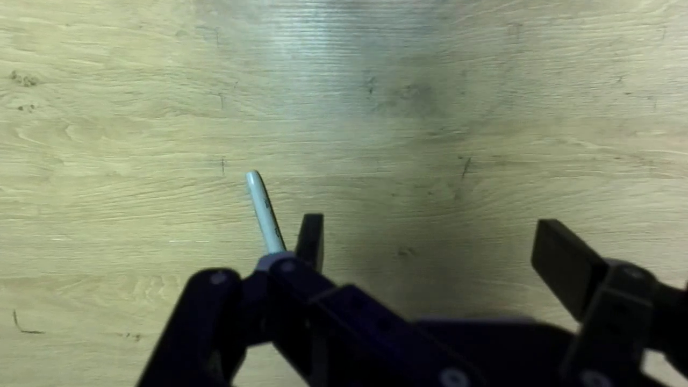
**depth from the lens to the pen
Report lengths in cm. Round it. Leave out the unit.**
39

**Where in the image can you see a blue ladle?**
no blue ladle in view

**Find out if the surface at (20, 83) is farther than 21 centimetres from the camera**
yep

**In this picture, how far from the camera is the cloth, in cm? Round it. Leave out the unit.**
not in view

